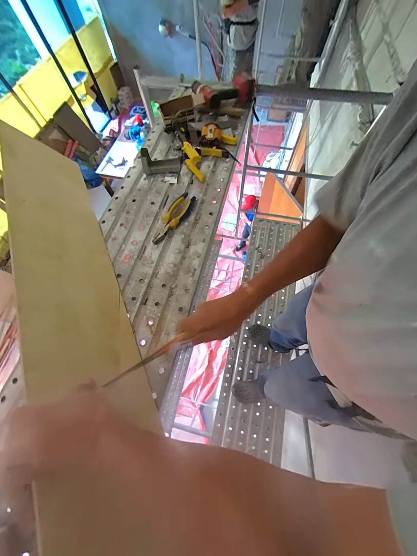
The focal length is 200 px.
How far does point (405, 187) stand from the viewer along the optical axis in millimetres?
188

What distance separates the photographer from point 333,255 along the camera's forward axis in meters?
0.306

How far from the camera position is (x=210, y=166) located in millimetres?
731

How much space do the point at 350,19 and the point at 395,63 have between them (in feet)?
3.929

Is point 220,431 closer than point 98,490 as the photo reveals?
No

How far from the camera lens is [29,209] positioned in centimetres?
48.8

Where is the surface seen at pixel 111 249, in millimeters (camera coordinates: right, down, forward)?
(-293, -86, 608)

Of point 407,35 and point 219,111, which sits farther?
point 407,35

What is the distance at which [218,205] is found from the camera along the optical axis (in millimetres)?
660

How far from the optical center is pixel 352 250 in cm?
24.9

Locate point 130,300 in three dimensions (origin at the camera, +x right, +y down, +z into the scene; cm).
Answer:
(-21.4, 6.3, 54.9)

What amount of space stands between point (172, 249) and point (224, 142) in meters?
0.487

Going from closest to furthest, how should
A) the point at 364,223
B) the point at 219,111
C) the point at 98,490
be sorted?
1. the point at 364,223
2. the point at 98,490
3. the point at 219,111

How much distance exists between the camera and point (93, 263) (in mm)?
549

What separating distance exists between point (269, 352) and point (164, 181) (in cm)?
109.3

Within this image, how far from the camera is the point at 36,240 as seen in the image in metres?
0.467

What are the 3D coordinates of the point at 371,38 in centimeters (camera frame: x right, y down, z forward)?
(111.4, -163.6, 137.0)

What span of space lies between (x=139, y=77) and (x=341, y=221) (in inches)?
48.36

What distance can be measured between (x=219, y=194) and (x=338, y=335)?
1.806 feet

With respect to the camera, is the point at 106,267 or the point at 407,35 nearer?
the point at 106,267

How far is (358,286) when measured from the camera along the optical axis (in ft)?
0.790

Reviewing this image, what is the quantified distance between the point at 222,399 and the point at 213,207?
1051 millimetres

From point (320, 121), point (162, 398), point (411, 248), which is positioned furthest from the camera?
point (320, 121)
